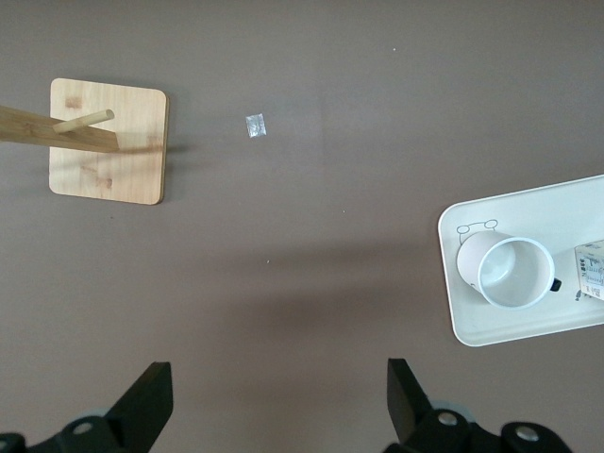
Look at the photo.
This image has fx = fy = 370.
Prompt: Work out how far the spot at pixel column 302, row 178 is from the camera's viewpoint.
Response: 52.5 cm

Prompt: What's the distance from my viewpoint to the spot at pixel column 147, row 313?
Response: 55.8 cm

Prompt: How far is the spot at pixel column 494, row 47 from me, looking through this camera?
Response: 49.5 cm

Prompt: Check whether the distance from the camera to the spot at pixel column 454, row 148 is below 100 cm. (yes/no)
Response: yes

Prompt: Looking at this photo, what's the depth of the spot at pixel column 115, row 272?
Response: 55.0 cm

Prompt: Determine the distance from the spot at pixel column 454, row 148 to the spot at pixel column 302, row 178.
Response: 21.9 cm

